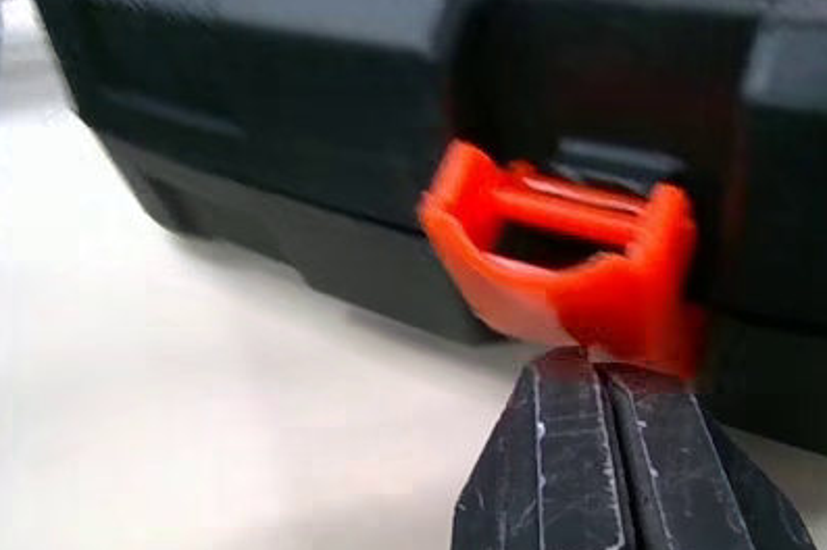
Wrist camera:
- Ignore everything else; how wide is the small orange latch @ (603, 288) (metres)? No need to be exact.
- 0.02 metres wide.
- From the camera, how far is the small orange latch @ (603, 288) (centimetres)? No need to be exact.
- About 8 centimetres.
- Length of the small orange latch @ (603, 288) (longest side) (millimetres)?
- About 28 millimetres, I think.
